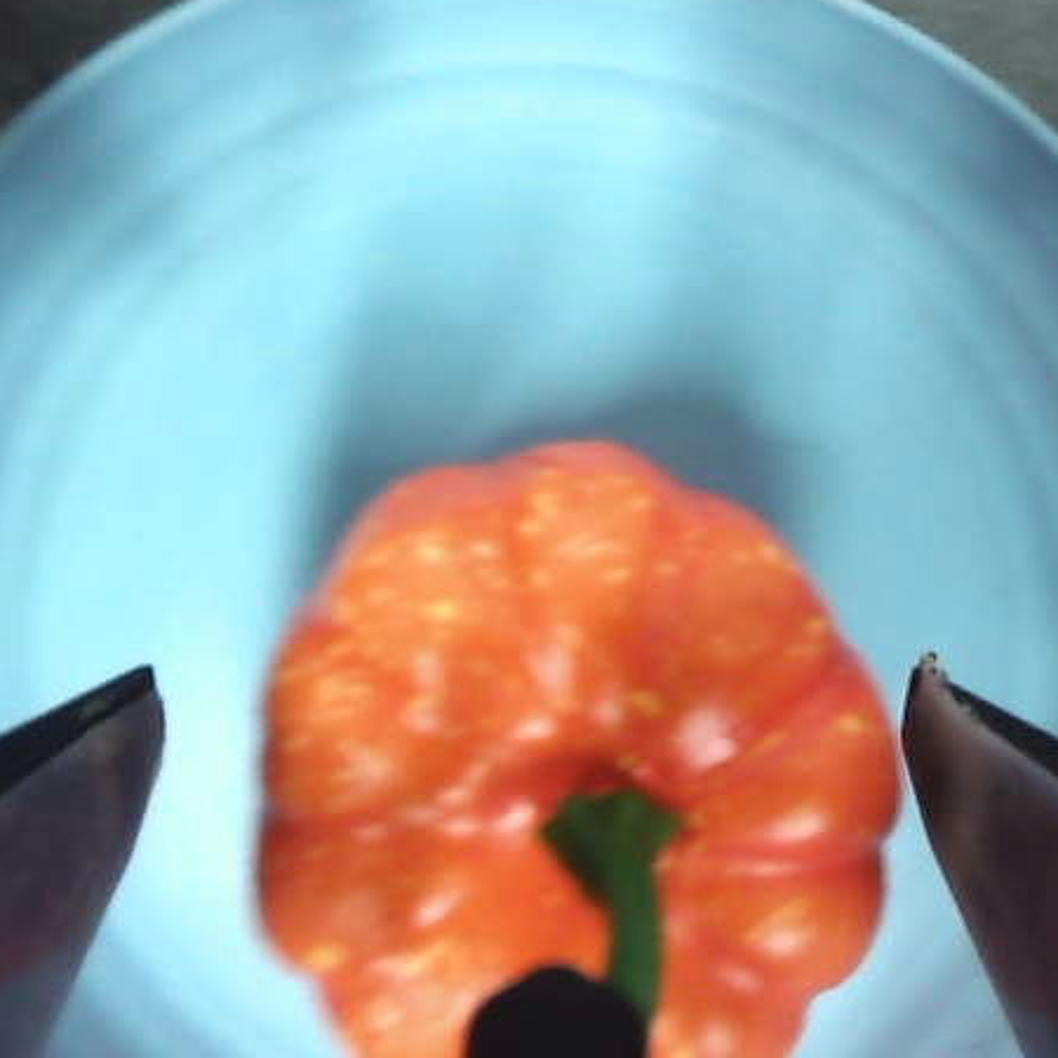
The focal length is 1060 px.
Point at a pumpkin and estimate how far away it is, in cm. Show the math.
Location: (579, 708)
Endpoints: (266, 750), (894, 750)
Span in the image = 894 - 266 = 628 px
Real span ≈ 6.8 cm
Distance = focal length × real span / span in the image = 1060 × 6.8 / 628 = 11.5 cm
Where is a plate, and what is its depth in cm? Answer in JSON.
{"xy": [476, 238], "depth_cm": 16.5}
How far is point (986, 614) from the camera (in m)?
0.16
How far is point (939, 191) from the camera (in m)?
0.15
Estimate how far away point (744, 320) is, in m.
0.16
